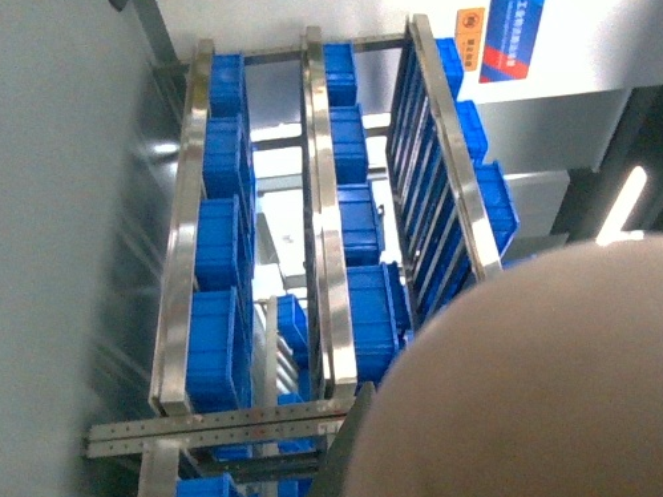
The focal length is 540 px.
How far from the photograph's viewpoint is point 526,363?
0.219 ft

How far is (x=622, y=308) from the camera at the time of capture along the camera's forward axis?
66 mm

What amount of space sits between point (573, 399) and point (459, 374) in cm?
1.5

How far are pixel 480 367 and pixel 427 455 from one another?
1.4 cm

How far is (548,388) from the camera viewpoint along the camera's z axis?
0.063 metres

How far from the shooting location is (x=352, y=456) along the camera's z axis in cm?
8.6

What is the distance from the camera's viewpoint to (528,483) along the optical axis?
0.059 metres

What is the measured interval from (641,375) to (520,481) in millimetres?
19

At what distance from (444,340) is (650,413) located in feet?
0.093

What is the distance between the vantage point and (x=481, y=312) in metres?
0.076

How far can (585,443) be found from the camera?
0.058 metres

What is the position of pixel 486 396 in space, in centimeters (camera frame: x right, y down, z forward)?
(2.0, 1.9, 6.7)

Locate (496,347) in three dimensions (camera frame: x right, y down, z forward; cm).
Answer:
(2.2, 1.3, 7.0)

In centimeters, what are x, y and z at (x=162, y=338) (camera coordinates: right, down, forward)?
(-53.5, 28.8, 172.4)

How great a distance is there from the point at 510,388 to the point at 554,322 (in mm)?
11

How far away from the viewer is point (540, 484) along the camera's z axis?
0.190ft

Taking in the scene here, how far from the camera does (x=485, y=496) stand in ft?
0.200
